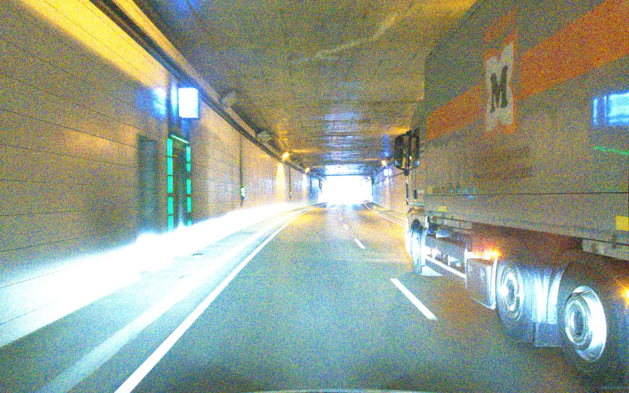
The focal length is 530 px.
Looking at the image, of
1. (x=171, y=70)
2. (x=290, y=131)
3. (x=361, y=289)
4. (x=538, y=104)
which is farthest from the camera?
(x=290, y=131)

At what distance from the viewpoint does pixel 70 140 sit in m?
5.91

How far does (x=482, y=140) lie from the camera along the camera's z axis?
6712 millimetres

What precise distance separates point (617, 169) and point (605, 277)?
89 centimetres

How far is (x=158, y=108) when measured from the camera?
9485 millimetres

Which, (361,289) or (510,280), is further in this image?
(361,289)

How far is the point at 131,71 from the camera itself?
26.5 ft

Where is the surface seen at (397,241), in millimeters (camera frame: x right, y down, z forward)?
(2584, 1524, 17625)

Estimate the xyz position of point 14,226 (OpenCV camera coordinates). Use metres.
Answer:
(-2.73, 0.28, 4.74)

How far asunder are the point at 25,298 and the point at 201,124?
731 cm

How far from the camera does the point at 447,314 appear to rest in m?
6.98

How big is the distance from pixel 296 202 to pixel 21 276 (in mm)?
46801

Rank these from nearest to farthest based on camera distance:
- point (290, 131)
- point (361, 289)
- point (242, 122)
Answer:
point (361, 289) < point (242, 122) < point (290, 131)

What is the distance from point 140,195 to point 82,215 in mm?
2220

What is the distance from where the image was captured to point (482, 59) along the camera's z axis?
22.0 ft

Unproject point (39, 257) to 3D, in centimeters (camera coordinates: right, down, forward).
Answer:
(-272, 60, 513)

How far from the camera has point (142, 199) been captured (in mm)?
8432

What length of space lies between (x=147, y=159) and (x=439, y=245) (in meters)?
5.00

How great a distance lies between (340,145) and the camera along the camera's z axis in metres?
35.6

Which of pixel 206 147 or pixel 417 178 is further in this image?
pixel 206 147

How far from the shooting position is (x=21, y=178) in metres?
4.88

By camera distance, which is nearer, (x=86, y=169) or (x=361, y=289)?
(x=86, y=169)

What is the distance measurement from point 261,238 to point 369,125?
30.9 ft
